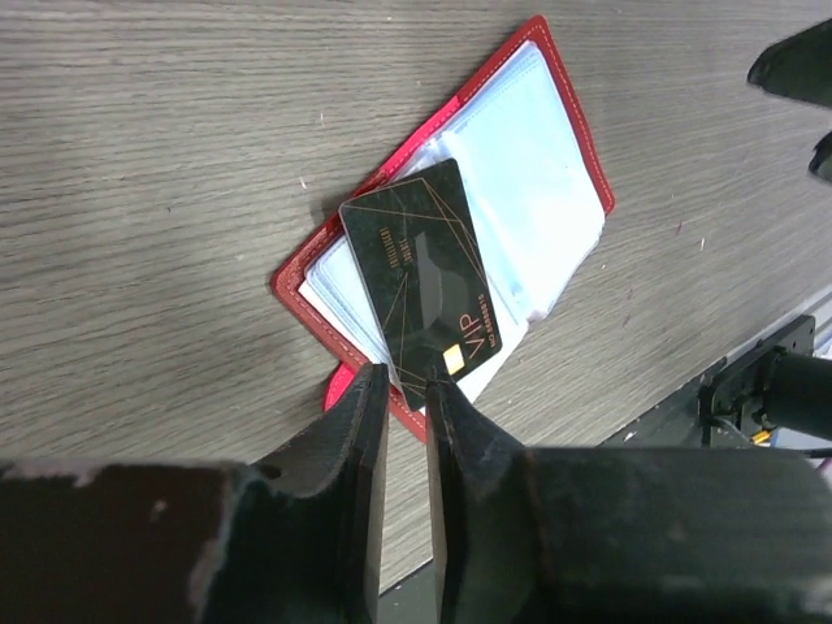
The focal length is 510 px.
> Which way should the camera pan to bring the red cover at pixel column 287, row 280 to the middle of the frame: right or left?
left
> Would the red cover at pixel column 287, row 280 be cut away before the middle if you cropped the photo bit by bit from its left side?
yes
